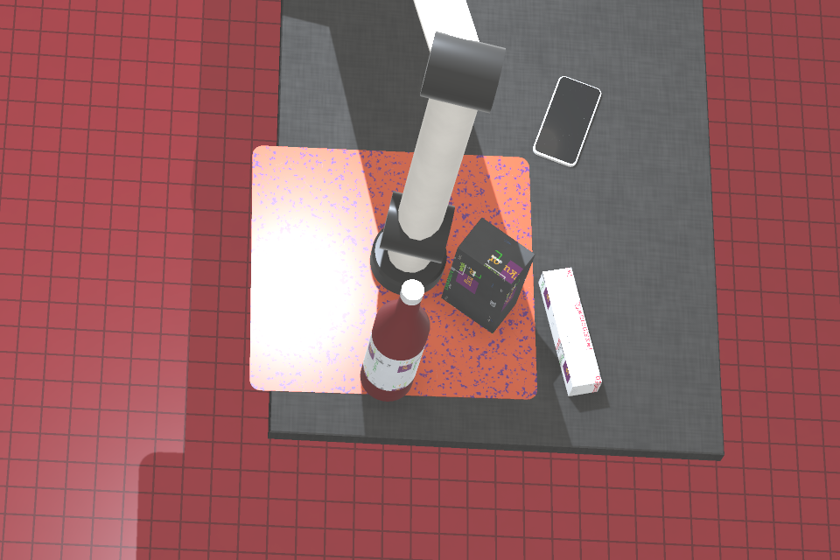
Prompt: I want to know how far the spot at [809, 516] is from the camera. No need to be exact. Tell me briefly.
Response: 4.7m or so.

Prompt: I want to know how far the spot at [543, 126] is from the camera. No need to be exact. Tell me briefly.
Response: 3.9m or so.

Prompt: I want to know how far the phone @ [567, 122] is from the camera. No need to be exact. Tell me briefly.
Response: 3.9m or so.

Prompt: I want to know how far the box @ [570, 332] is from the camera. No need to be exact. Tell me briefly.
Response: 3.8m or so.

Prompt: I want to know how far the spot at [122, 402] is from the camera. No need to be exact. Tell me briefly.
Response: 4.6m or so.

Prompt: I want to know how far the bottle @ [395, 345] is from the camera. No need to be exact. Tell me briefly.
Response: 3.5m or so.

